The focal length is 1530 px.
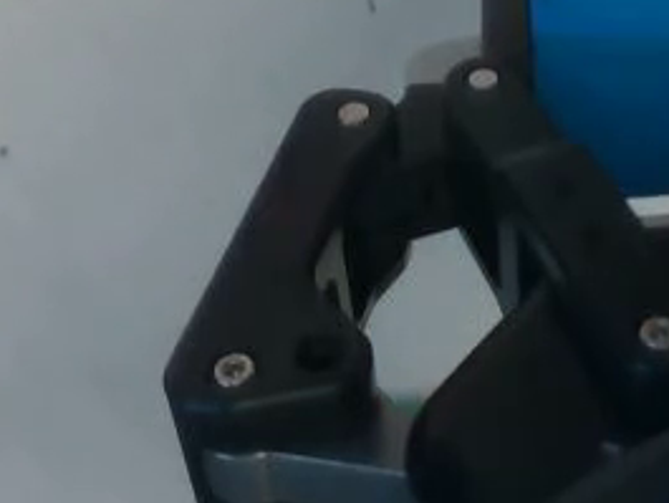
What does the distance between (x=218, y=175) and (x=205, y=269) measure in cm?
3.6

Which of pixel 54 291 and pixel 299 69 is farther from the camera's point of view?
pixel 54 291

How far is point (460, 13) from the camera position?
0.395 meters

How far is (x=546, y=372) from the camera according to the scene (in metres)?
0.141

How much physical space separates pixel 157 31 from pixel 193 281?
0.286ft

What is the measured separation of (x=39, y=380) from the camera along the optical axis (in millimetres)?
495

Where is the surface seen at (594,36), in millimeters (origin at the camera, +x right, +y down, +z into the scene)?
(32, -27, 187)

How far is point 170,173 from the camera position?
17.22 inches

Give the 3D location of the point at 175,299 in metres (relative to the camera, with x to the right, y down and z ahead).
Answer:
(-0.047, 0.014, 0.469)

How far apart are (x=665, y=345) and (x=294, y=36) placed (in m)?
0.284

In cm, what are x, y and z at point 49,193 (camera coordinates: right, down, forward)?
(-8.0, -1.7, 44.6)

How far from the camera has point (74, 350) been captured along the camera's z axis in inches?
19.14

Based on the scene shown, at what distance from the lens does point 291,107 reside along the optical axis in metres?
0.419

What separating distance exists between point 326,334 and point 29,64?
0.921ft

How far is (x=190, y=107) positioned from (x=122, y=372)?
10.7 cm

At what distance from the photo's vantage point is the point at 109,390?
496 mm

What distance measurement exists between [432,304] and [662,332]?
1.077 ft

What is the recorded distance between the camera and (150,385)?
1.619ft

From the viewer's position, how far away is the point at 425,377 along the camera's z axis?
481mm
